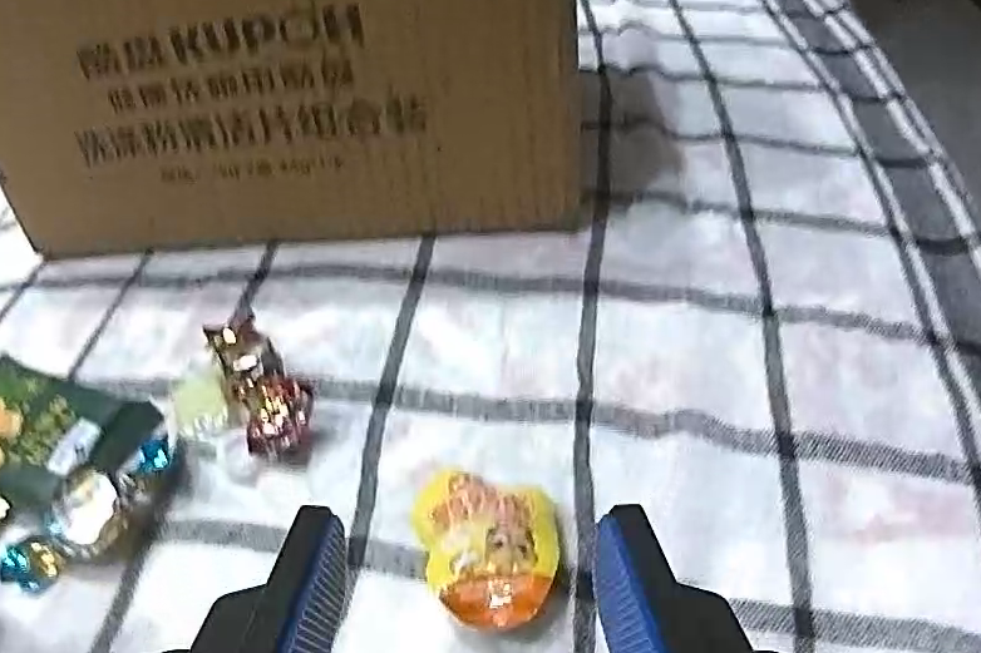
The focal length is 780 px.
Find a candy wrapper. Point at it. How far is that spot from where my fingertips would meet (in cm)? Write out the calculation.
Where the fingertips would meet: pixel (475, 531), depth: about 12.9 cm
Candy wrapper: pixel (489, 538), depth: about 17.4 cm
Ahead = object depth - fingertip depth = 17.4 - 12.9 = 4.5 cm
Right of the fingertips: about 0.4 cm
Down from the fingertips: about 1.4 cm
Total distance = sqrt(ahead^2 + right^2 + down^2) = sqrt(4.5^2 + 0.4^2 + 1.4^2) = 4.7 cm
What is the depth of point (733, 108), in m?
0.33
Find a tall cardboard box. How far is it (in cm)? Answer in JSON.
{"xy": [294, 18], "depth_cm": 22.0}
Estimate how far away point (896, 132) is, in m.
0.31
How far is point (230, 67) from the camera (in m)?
0.23
